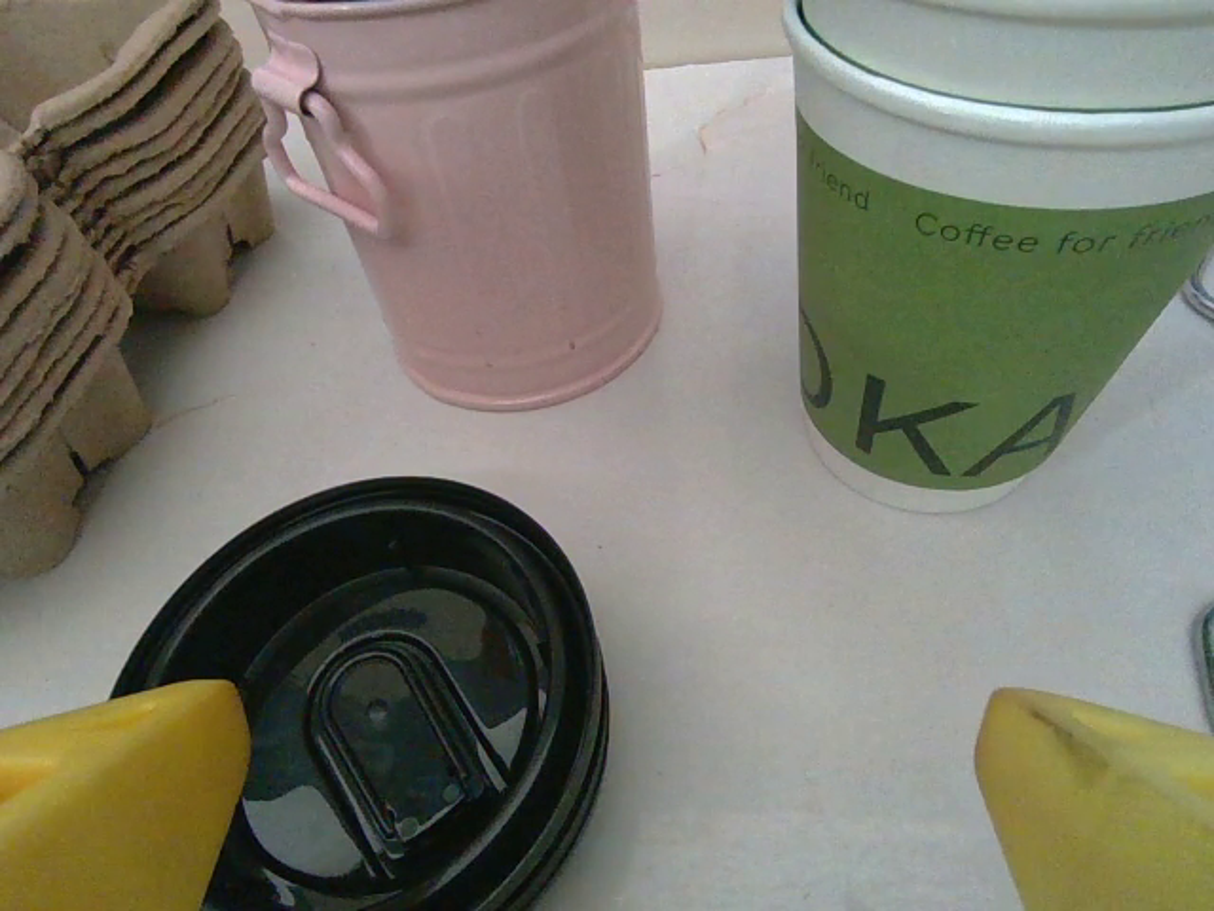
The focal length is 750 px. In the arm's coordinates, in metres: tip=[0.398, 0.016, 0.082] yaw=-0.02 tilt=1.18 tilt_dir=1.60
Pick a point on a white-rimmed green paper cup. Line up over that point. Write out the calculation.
White-rimmed green paper cup: at (996, 247)
Going straight down, the gripper lands at: (648, 854)
Error right in the picture ≈ 0.064 m
Error up in the picture ≈ 0.067 m
Picture right, in the arm's axes = (cos(yaw), sin(yaw)) = (cos(-0.02), sin(-0.02)) = (1.000, -0.020)
Picture up, in the arm's axes = (-sin(yaw), cos(yaw)) = (0.020, 1.000)
Move = error right * picture right + error up * picture up = 0.064 * (1.000, -0.020) + 0.067 * (0.020, 1.000) = (0.065, 0.066) m
New position = tip + move = (0.398, 0.016) + (0.065, 0.066) = (0.463, 0.082) m
Distance to move = sqrt(0.065^2 + 0.066^2) = 0.093 m
Lined up already (within 0.02 m)? 0.093 >= 0.02, so no
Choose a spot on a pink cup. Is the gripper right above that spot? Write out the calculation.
Pink cup: at (475, 128)
Going straight down, the gripper lands at: (648, 854)
Error right in the picture ≈ -0.027 m
Error up in the picture ≈ 0.120 m
Picture right, in the arm's axes = (cos(yaw), sin(yaw)) = (cos(-0.02), sin(-0.02)) = (1.000, -0.020)
Picture up, in the arm's axes = (-sin(yaw), cos(yaw)) = (0.020, 1.000)
Move = error right * picture right + error up * picture up = -0.027 * (1.000, -0.020) + 0.120 * (0.020, 1.000) = (-0.025, 0.121) m
New position = tip + move = (0.398, 0.016) + (-0.025, 0.121) = (0.373, 0.137) m
Distance to move = sqrt((-0.025)^2 + 0.121^2) = 0.124 m
Lined up (within 0.02 m)? 0.124 >= 0.02, so no
